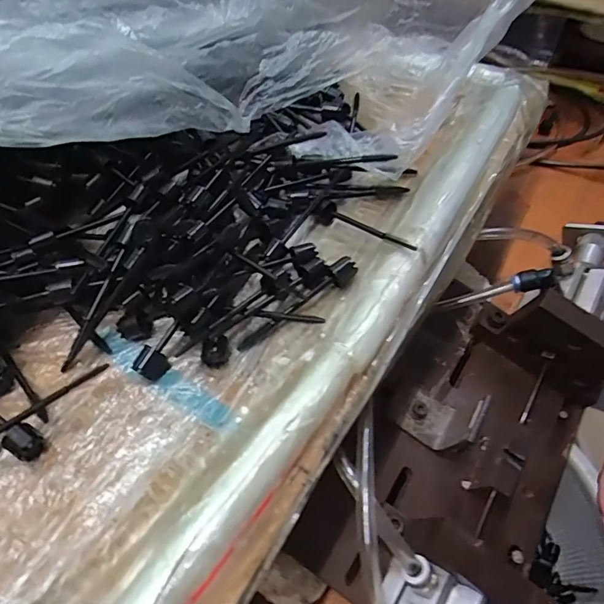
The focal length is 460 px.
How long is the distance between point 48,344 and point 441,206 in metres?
0.265

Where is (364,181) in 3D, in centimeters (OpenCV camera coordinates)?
(4.8, -9.2, 34.9)

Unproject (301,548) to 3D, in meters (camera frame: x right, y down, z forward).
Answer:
(-0.001, 0.152, 0.283)

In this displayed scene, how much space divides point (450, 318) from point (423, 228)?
0.361ft

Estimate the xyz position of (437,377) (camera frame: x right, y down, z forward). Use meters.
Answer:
(0.104, 0.057, 0.351)

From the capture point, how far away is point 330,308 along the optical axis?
0.909 feet

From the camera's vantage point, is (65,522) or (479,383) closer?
(65,522)

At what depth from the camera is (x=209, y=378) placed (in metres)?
0.261

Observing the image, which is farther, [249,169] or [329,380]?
[249,169]

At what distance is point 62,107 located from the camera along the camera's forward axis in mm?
238

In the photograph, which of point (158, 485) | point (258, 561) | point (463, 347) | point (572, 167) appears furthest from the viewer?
point (572, 167)

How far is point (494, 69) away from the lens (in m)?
0.406

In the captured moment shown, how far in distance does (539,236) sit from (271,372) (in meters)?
0.223

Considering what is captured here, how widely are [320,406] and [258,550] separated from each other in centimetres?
7.0

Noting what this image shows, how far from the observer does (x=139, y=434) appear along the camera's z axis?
0.242m

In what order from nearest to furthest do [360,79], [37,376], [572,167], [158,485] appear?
1. [158,485]
2. [37,376]
3. [360,79]
4. [572,167]

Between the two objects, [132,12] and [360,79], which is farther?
[360,79]

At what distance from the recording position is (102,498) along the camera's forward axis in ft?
0.726

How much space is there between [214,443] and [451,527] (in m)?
0.131

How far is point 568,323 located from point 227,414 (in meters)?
0.232

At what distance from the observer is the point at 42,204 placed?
0.335m

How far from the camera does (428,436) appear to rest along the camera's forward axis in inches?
12.73

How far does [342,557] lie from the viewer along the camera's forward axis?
0.918 ft
